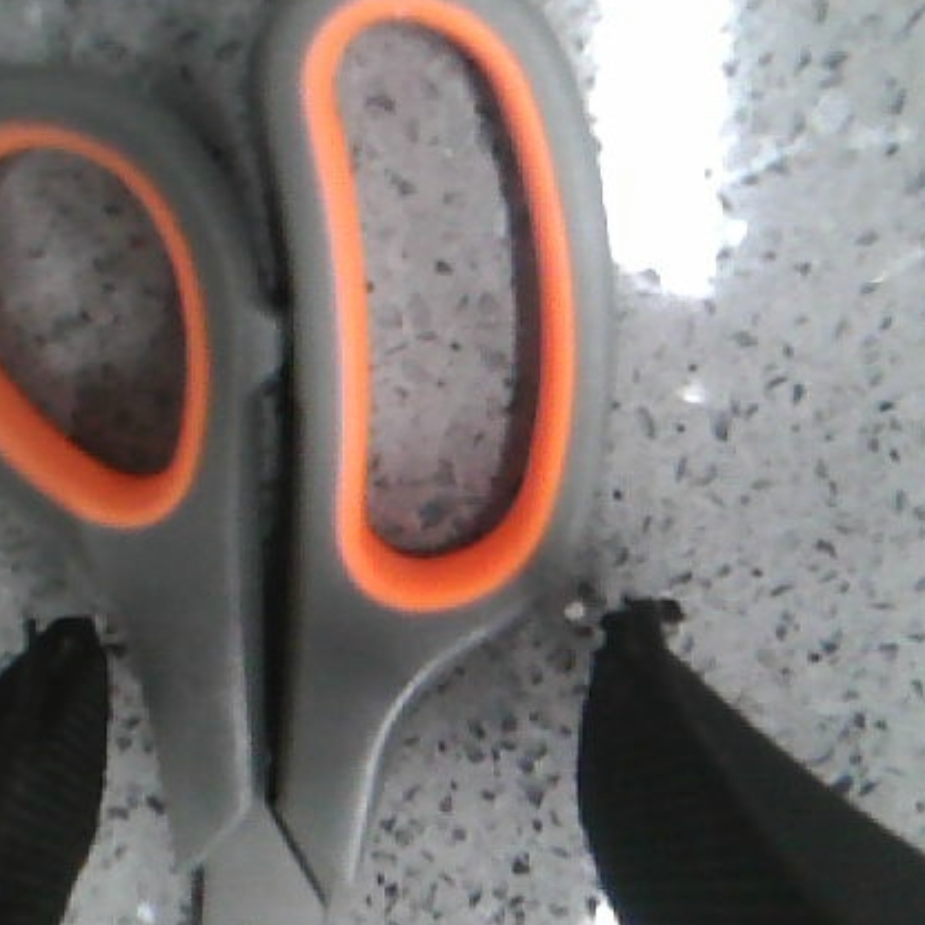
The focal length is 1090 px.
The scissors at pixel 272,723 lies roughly 1.9 centimeters from the fingertips.
